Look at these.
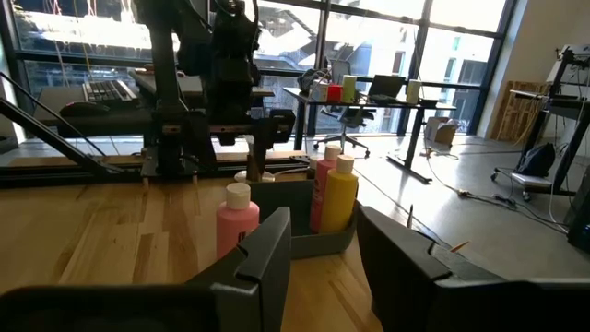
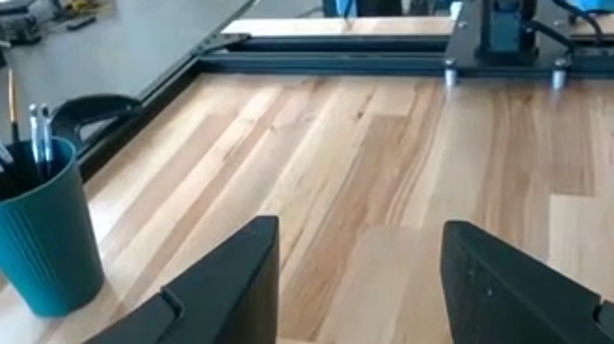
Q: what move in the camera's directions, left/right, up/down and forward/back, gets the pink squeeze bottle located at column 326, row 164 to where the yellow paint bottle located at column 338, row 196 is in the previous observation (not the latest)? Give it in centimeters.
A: 1.6 to the right, 5.1 down, 3.4 back
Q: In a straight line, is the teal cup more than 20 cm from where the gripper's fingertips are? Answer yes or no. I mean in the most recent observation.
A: yes
